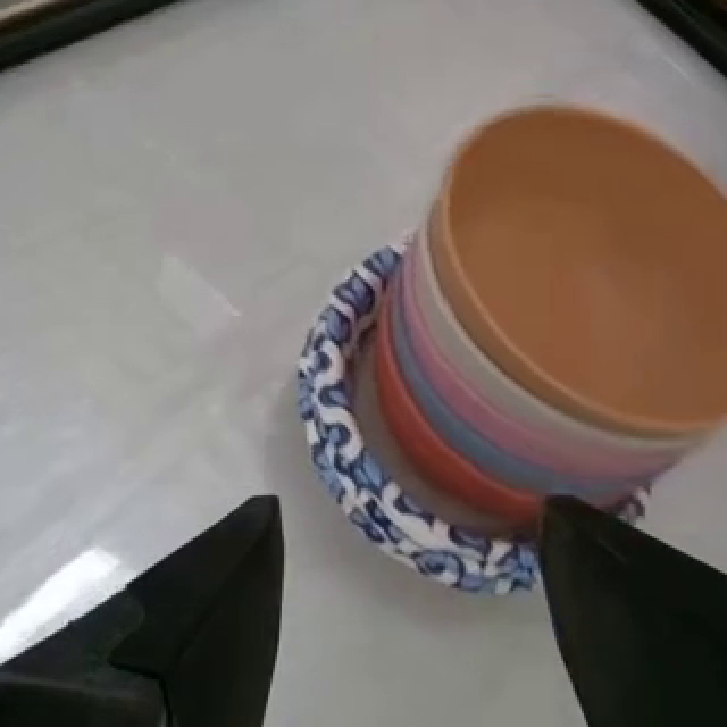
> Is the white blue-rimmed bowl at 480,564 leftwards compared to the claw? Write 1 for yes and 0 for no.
0
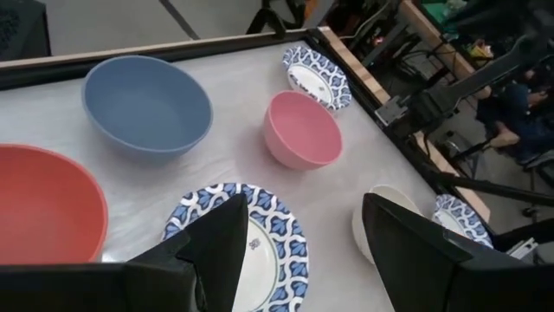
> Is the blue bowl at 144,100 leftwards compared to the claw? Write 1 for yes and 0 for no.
1
